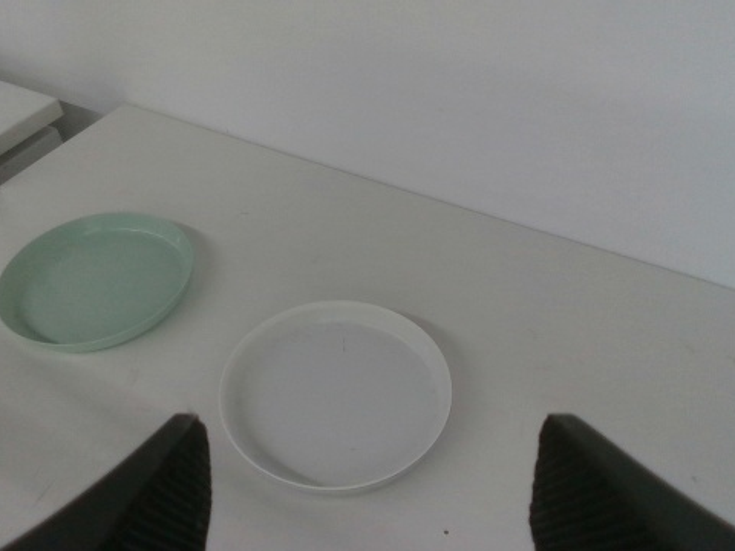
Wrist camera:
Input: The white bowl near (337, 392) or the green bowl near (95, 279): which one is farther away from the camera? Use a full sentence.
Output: Of the pair the white bowl near (337, 392) and the green bowl near (95, 279), the one farther out is the green bowl.
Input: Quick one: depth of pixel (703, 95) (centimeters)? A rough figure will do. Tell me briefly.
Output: Pixel (703, 95) sits 56 cm from the camera.
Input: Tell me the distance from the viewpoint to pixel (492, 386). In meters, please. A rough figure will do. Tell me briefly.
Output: Looking through the camera, pixel (492, 386) is about 0.57 m away.
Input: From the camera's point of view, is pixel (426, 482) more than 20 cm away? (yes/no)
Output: yes
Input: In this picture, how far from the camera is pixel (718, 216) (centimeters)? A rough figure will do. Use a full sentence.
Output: Seen from the camera, pixel (718, 216) lies at a depth of 61 cm.
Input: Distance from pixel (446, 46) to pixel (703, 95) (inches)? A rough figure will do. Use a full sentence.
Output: Taking depth into account, pixel (703, 95) and pixel (446, 46) are 9 in apart.
